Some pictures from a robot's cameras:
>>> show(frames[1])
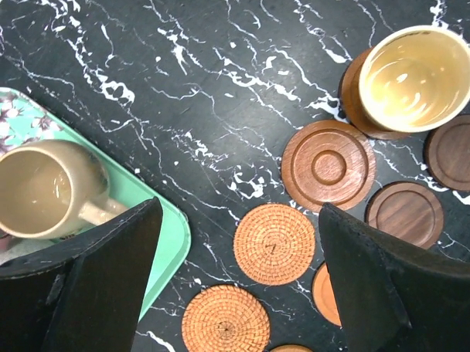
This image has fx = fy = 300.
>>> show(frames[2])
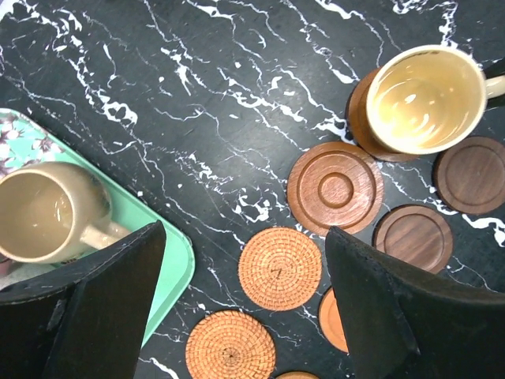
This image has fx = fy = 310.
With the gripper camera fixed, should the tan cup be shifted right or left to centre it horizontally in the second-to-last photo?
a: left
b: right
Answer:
a
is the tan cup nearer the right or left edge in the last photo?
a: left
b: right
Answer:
b
